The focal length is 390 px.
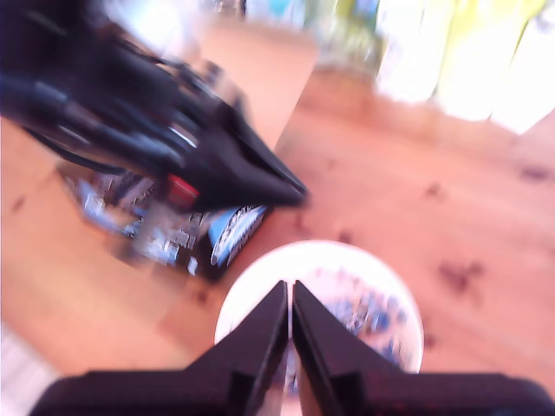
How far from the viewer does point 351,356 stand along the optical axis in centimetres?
8.3

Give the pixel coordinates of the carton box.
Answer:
[156,234]

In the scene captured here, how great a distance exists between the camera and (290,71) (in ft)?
1.584

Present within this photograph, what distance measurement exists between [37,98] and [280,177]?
0.457 ft

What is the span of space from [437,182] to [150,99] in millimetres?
448

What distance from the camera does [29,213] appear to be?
551 millimetres

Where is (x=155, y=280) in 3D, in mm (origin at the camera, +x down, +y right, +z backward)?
(83, -151, -465)

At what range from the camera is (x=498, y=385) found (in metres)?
0.054

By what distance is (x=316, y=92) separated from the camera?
2.369 ft

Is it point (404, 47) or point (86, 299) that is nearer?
point (86, 299)

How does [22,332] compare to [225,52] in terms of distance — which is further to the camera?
[225,52]

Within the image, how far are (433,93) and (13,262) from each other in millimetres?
686

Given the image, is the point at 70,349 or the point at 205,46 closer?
the point at 70,349

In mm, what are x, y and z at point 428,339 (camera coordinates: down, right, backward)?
(131, 148, -400)

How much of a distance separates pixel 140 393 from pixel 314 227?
45.7 centimetres

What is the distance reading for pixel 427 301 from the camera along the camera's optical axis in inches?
16.88

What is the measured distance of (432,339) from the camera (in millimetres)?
400

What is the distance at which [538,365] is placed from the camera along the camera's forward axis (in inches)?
14.83

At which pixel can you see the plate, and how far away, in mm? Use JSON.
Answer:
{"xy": [252, 295], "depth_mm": 417}
